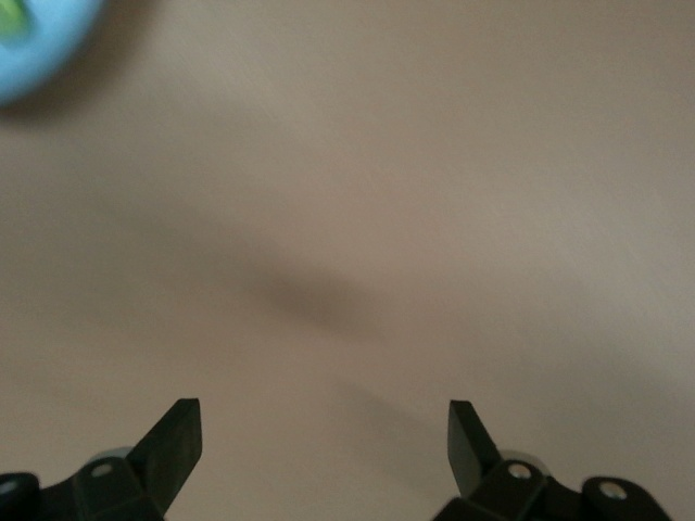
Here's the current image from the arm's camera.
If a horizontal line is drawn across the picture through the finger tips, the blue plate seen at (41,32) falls above it.
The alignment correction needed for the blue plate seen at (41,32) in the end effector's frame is 14.6cm left and 17.5cm up.
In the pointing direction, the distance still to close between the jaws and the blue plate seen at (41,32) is 6.3cm.
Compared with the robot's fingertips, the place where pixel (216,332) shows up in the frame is higher.
